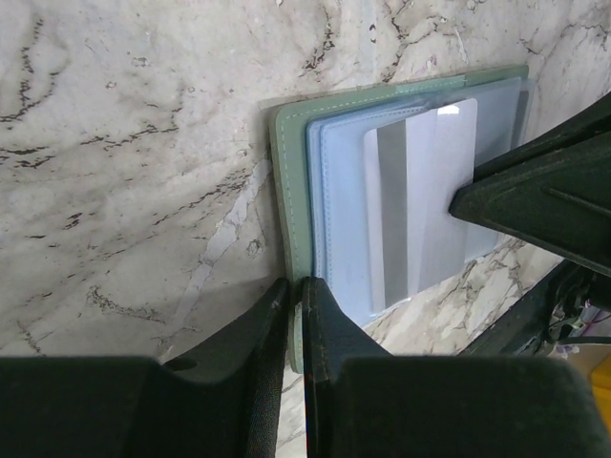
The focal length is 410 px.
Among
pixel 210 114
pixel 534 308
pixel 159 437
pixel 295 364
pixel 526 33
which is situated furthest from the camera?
pixel 534 308

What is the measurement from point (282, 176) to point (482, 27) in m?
0.12

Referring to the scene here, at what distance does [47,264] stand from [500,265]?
268 millimetres

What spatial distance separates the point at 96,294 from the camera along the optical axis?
4.29 inches

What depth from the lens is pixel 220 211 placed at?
0.12 meters

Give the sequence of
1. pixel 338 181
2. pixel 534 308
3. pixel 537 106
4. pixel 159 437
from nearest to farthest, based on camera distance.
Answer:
1. pixel 159 437
2. pixel 338 181
3. pixel 537 106
4. pixel 534 308

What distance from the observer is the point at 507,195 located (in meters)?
0.17

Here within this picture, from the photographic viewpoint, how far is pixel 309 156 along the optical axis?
130mm

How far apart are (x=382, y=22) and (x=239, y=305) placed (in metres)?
0.11

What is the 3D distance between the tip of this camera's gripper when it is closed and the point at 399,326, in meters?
0.09

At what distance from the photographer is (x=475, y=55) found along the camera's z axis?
184 mm

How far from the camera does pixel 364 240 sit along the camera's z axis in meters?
0.16

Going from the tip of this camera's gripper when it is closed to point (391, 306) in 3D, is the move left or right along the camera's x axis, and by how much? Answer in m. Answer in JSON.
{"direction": "right", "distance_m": 0.043}

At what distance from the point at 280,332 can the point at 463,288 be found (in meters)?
0.17

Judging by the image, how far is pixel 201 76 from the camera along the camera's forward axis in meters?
0.11

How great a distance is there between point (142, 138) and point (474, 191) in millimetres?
133

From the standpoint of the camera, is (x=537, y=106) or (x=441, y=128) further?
(x=537, y=106)

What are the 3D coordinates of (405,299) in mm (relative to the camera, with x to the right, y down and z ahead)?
(47, 33, 192)

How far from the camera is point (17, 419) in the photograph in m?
0.03

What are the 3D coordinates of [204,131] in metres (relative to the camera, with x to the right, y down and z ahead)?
(-0.027, -0.027, 0.114)

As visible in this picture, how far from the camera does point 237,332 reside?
0.09m

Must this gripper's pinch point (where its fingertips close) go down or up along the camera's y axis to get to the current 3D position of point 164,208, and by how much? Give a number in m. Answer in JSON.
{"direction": "up", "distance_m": 0.026}

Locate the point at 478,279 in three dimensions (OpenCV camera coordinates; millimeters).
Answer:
(112, 33, 264)

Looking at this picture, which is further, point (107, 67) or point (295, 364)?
point (295, 364)

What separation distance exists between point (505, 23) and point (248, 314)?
0.592 ft

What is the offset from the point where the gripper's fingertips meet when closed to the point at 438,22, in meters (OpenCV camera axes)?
(0.055, -0.101, 0.011)

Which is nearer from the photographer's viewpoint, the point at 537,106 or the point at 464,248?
the point at 464,248
